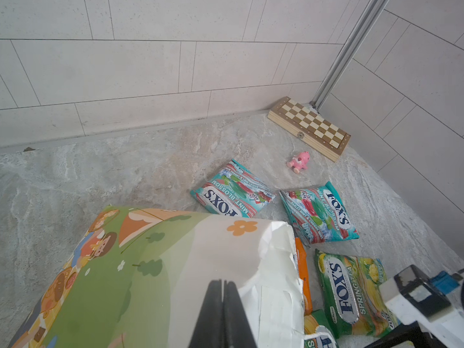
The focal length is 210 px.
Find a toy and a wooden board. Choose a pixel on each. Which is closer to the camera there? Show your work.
Toy: pixel (298, 163), depth ~ 57.7 cm
Wooden board: pixel (304, 123), depth ~ 67.7 cm
Depths: 57.7 < 67.7
Answer: toy
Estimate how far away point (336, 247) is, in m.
0.473
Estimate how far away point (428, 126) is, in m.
0.576
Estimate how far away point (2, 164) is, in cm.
42.6
